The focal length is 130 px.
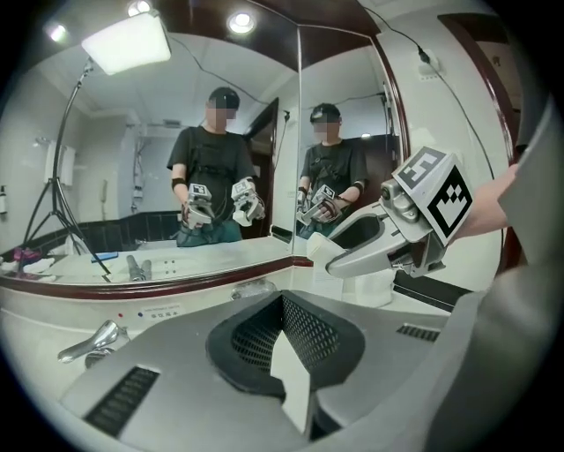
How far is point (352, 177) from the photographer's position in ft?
2.488

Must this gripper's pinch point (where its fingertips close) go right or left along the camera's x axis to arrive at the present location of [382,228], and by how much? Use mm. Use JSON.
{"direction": "right", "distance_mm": 116}

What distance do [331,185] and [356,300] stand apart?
71.7cm

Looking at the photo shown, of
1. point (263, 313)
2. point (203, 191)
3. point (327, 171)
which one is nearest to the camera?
point (263, 313)

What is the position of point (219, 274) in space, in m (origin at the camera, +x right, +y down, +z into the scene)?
(-0.135, 0.117, 0.281)

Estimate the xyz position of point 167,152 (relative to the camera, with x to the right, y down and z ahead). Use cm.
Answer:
(-172.8, -112.5, 156.8)

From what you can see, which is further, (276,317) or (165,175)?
(165,175)

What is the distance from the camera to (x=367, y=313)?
0.203 feet

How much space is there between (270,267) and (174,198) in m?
2.269

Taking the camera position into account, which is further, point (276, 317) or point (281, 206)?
point (281, 206)

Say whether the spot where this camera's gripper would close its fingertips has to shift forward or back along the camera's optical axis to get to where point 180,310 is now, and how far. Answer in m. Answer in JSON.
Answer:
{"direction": "forward", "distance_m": 0.122}

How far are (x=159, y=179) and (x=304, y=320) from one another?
8.308ft

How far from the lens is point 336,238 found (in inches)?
7.87

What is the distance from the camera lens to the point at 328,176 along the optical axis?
0.841 metres

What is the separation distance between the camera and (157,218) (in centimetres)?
171.0

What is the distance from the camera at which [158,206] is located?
1.678 metres

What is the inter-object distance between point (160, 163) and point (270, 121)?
1.818 m

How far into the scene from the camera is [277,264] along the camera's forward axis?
366 millimetres

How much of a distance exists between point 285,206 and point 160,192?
6.876ft

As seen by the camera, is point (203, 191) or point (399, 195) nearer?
point (399, 195)

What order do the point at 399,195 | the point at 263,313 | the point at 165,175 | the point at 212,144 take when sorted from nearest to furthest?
1. the point at 263,313
2. the point at 399,195
3. the point at 212,144
4. the point at 165,175

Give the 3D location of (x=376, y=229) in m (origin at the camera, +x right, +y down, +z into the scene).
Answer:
(0.141, 0.008, 0.166)

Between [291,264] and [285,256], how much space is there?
33 millimetres

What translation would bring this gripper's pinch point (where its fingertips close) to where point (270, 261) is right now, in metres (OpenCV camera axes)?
(-0.031, 0.050, 0.245)

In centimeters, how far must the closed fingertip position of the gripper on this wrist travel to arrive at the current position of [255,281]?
24.9

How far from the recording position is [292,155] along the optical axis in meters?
0.776

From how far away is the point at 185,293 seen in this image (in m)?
0.237
